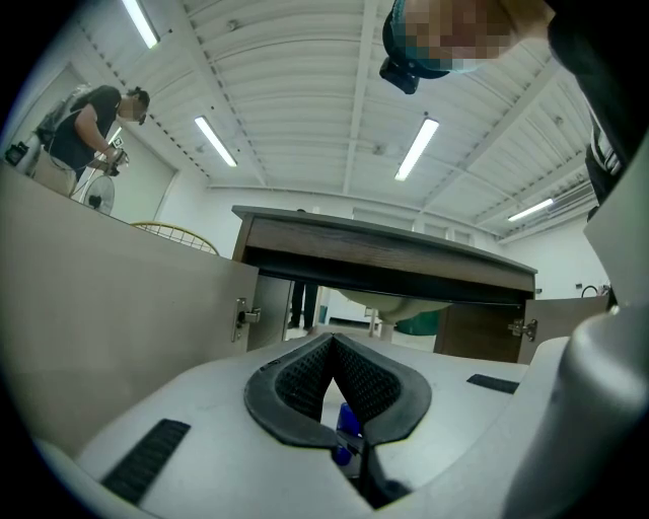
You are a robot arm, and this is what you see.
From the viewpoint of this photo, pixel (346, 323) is 2.46 meters away.
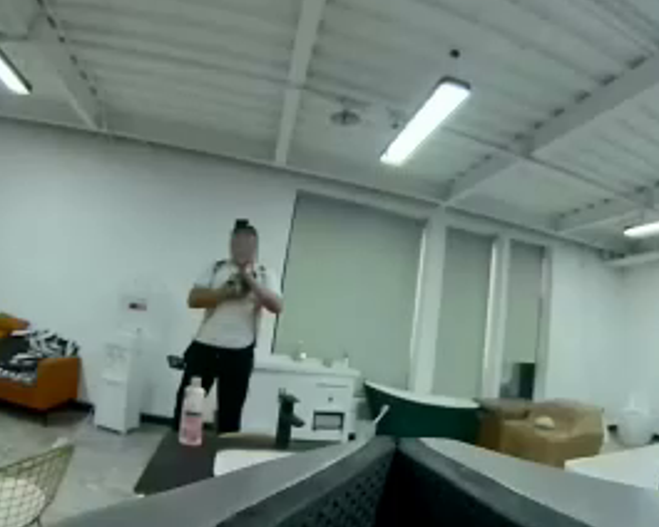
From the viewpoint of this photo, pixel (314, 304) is 3.78 meters away.
